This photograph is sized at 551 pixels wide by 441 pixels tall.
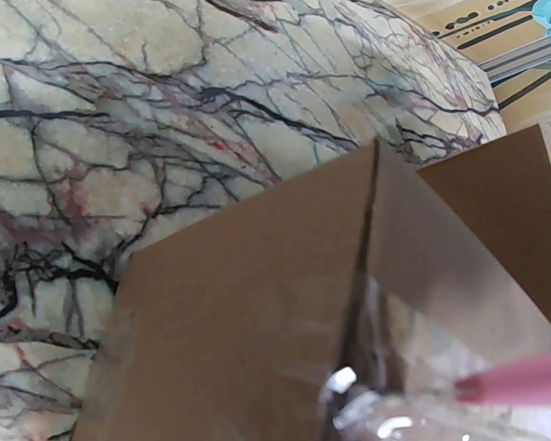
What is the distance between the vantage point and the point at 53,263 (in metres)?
0.211

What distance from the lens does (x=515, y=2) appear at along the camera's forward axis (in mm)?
606

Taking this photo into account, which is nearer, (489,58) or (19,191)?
(19,191)

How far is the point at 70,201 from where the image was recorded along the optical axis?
0.739 feet

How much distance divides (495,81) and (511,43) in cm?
10.3

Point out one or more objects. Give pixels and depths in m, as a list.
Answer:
- box (223, 348): 0.129 m

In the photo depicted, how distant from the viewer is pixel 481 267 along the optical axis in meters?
0.136

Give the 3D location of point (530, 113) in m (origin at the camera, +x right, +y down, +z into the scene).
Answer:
(0.498, -0.222, 0.788)

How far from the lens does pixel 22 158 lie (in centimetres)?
21.2

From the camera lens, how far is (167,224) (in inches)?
10.36

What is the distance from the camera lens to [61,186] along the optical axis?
0.735 feet

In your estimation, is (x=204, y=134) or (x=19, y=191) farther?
(x=204, y=134)

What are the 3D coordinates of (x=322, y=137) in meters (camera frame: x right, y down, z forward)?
(0.039, -0.069, 0.381)

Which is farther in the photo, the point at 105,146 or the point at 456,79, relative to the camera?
the point at 456,79

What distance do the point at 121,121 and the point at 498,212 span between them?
0.909ft

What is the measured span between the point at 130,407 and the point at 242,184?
181mm

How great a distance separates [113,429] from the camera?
15.9 cm

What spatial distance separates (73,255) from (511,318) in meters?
0.202
